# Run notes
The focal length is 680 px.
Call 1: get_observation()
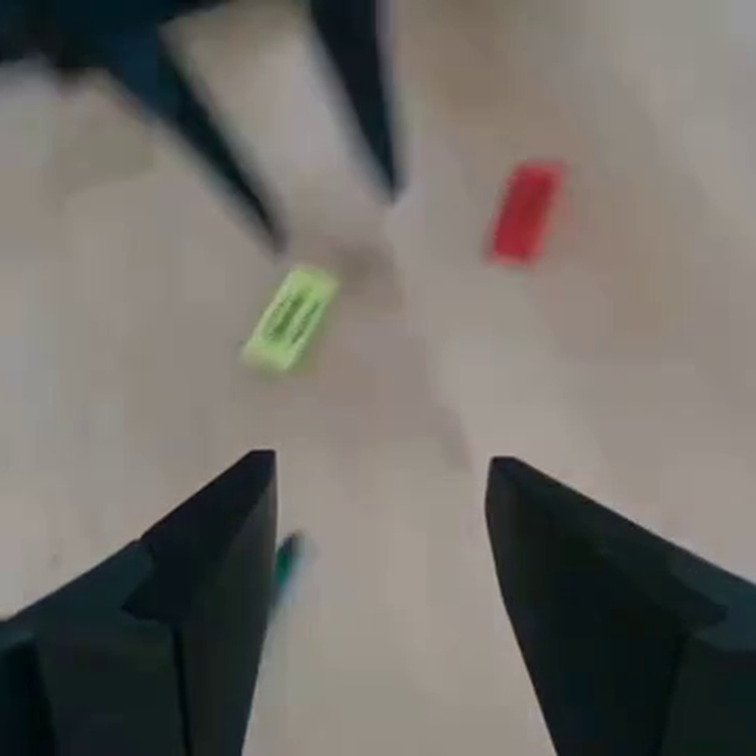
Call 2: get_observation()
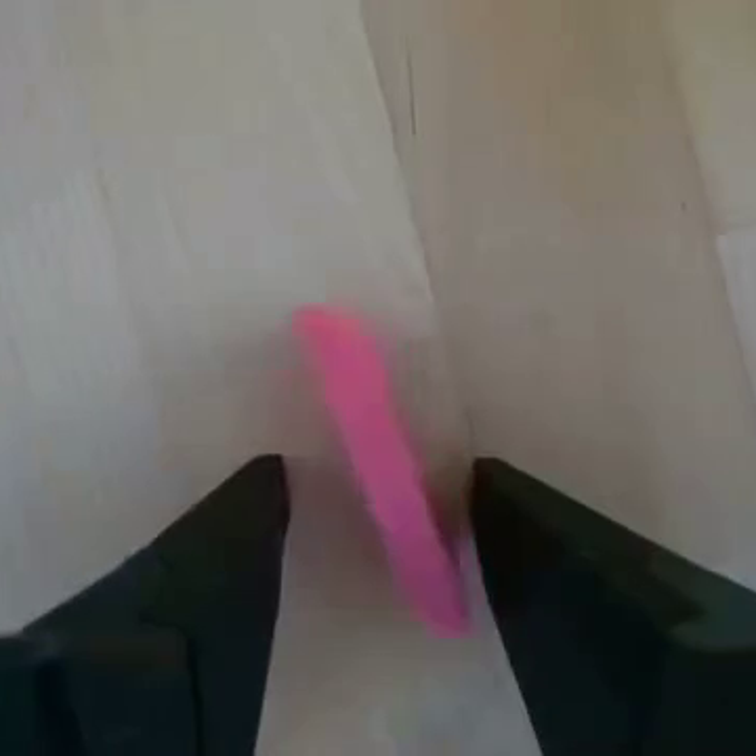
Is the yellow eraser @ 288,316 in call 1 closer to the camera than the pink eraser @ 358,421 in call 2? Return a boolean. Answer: false
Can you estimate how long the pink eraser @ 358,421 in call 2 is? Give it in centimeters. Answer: 5.2
